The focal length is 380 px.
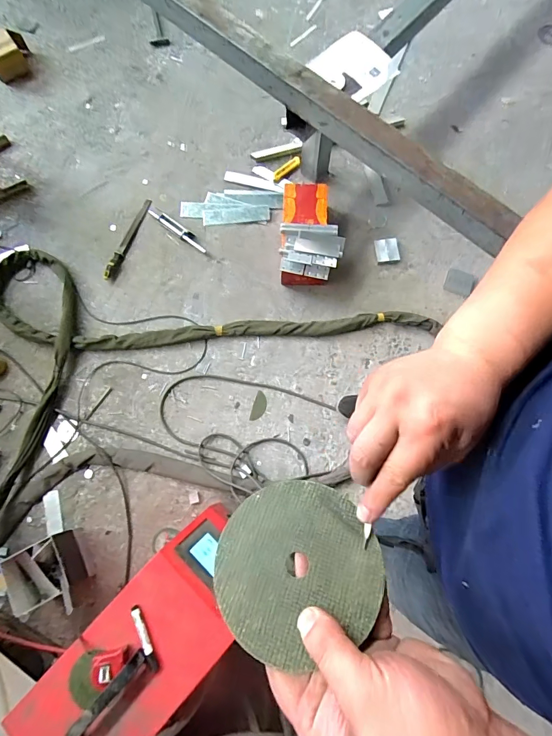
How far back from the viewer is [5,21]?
1.663m

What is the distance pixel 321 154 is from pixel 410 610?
151.1 cm

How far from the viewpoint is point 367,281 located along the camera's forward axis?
4.685 ft

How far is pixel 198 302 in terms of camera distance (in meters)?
1.411

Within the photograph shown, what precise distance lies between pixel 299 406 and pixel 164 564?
2.084 feet

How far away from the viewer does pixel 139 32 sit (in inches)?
64.65

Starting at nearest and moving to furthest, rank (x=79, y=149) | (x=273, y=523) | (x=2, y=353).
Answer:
1. (x=273, y=523)
2. (x=2, y=353)
3. (x=79, y=149)

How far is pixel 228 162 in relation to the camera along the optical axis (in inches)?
61.31

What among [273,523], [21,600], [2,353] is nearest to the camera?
[273,523]

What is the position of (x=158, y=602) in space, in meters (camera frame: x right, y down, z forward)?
(-0.266, 0.529, 0.865)

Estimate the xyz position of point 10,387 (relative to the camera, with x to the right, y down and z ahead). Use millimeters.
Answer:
(-955, 70, 1378)

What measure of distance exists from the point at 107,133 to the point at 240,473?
1476mm

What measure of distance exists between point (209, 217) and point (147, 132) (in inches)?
18.98

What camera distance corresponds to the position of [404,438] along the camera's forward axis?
0.816 feet

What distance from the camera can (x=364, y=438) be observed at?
25.9 cm

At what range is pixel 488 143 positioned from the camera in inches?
64.04

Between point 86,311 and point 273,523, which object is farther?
point 86,311

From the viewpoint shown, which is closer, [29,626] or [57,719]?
[57,719]

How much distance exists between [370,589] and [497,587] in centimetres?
8.3

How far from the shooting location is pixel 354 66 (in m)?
1.203

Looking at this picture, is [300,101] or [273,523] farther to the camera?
[300,101]

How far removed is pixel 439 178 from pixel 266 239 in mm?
650

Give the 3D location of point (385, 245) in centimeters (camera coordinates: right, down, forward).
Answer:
(41.4, -46.5, 145.7)
